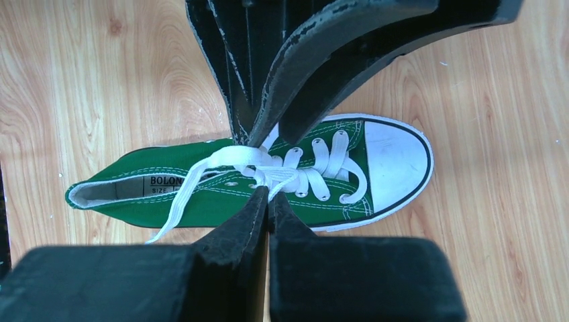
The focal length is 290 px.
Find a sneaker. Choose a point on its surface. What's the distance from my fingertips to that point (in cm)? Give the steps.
Where the fingertips would meet: at (270, 194), depth ≈ 14.9 cm
Sneaker: at (354, 172), depth ≈ 20.7 cm
Ahead = object depth − fingertip depth = 20.7 − 14.9 = 5.8 cm
Right of the fingertips ≈ 5.9 cm
Down from the fingertips ≈ -0.8 cm
Straight-line distance = √(ahead² + right² + down²) = √(5.8² + 5.9² + (-0.8)²) = 8.3 cm
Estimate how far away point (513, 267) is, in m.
0.256
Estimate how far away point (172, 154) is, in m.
0.206
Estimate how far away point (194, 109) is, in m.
0.259
